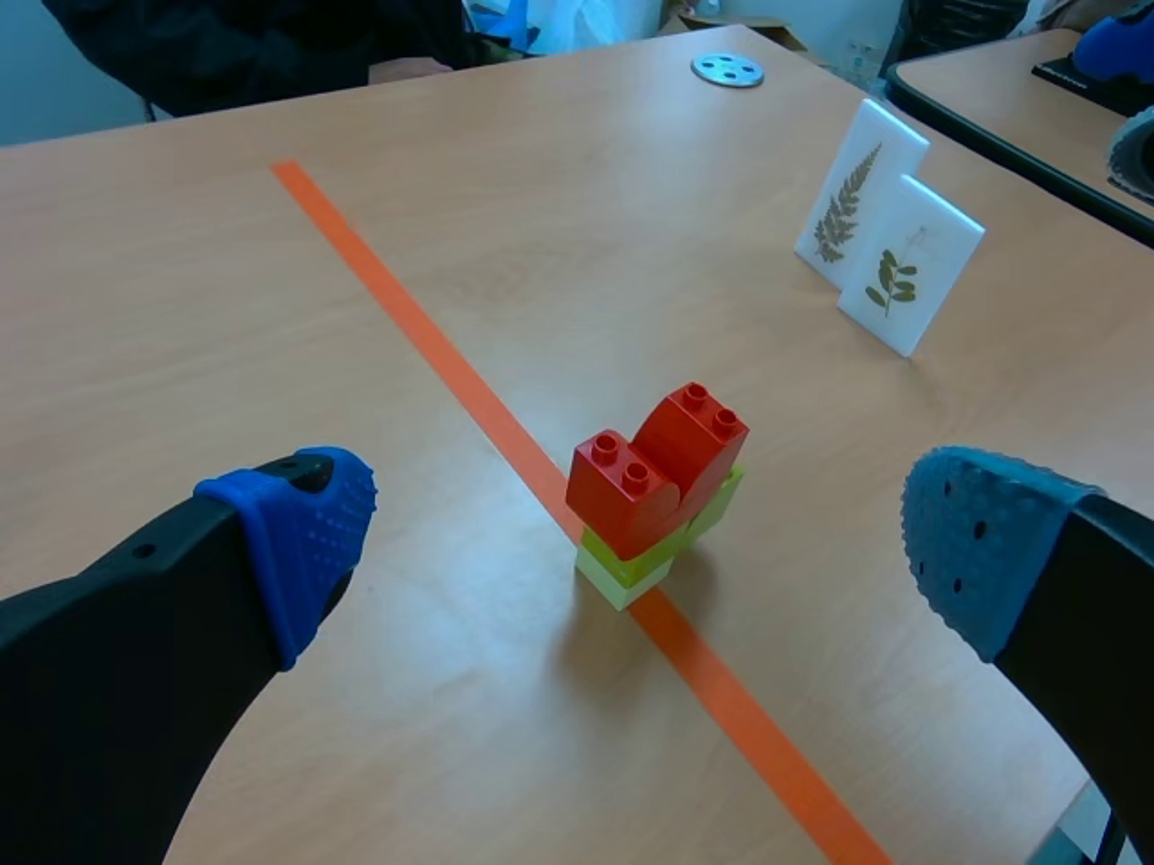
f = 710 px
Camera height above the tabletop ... 286mm.
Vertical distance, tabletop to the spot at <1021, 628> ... 211mm.
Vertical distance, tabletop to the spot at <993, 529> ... 216mm.
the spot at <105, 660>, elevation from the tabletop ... 216mm.
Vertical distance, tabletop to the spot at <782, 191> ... 0mm.
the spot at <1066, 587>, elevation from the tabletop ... 221mm.
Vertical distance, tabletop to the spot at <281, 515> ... 205mm.
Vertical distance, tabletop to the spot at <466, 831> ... 0mm.
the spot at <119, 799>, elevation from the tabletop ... 205mm.
